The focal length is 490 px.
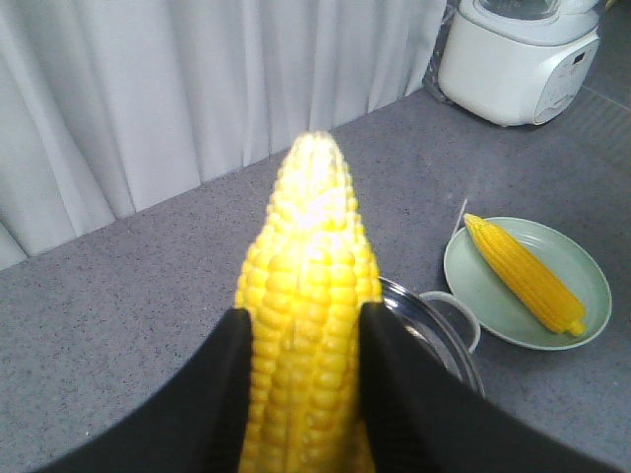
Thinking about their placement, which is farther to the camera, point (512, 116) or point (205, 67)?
point (512, 116)

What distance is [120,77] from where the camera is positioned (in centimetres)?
55.8

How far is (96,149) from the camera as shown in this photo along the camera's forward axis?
2.014 ft

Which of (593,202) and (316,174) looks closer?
(316,174)

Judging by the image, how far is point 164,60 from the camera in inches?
22.35

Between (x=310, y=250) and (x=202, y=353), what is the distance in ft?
0.116

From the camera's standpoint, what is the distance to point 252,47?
627 mm

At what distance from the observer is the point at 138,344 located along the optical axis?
55.7 centimetres

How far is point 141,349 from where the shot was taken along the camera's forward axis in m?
0.554

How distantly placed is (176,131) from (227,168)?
129mm

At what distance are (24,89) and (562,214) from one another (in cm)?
70.8

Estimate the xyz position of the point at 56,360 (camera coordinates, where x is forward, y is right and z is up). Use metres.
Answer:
(0.541, -0.275, -0.159)

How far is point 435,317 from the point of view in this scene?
0.446 metres

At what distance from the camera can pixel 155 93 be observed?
0.591 meters

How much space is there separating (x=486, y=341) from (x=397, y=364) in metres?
0.536

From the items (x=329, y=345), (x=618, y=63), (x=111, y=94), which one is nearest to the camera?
(x=329, y=345)

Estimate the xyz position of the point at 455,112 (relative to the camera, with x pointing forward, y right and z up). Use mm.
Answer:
(875, 271, 187)

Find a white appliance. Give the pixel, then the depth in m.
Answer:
(518,54), 0.735 m
